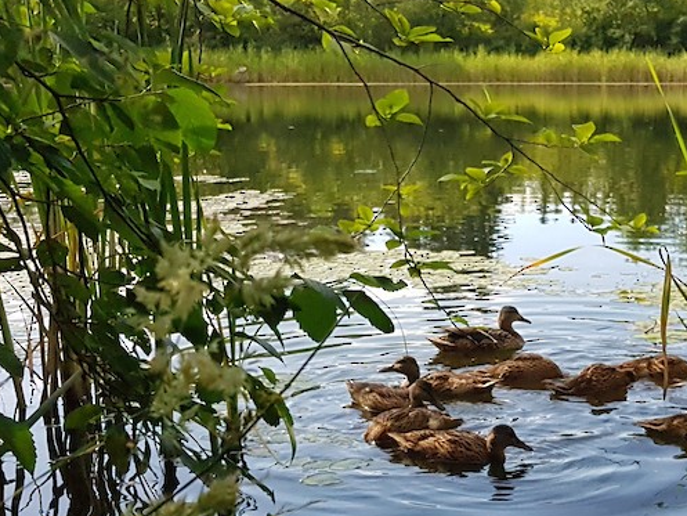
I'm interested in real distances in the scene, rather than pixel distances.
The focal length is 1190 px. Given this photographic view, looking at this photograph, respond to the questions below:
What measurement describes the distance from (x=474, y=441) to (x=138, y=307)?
256 cm

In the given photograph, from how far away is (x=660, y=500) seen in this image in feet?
12.3

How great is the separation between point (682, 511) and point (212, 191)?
6.97 metres

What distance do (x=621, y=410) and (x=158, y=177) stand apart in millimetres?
3188

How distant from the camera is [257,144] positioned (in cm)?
1553

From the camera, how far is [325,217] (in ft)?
25.3

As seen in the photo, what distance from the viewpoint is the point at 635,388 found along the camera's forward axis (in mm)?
5226

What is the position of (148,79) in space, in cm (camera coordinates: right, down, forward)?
(-33, -31, 219)

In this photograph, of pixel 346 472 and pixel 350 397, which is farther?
pixel 350 397

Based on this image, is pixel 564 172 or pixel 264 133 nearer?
pixel 564 172

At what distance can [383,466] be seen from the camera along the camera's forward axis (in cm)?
424

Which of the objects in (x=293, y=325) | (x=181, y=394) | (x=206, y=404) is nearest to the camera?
(x=181, y=394)

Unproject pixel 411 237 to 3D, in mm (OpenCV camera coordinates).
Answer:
(167, -50, 2921)

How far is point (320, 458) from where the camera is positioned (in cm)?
432

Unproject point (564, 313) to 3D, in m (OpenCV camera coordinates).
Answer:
(1.28, 0.32, 6.79)

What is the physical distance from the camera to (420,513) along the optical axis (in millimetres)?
3747

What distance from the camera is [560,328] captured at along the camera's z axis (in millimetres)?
6435

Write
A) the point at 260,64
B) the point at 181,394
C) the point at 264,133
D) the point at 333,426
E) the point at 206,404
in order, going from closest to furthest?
1. the point at 181,394
2. the point at 206,404
3. the point at 333,426
4. the point at 264,133
5. the point at 260,64

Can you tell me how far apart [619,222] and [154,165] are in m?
1.24

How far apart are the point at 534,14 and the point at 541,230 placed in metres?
6.49

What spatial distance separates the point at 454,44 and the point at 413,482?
5.82ft

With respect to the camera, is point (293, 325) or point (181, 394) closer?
point (181, 394)

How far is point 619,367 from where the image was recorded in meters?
5.24
